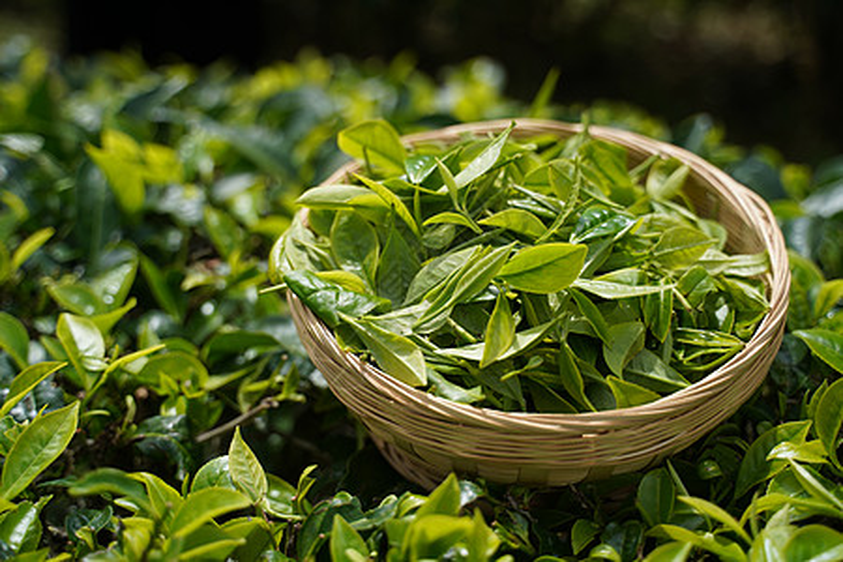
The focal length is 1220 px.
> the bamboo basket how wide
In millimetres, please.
~221 millimetres
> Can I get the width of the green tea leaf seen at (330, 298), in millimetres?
~20 millimetres
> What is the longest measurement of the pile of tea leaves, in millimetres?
~266 millimetres
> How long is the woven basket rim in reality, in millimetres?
~237 millimetres
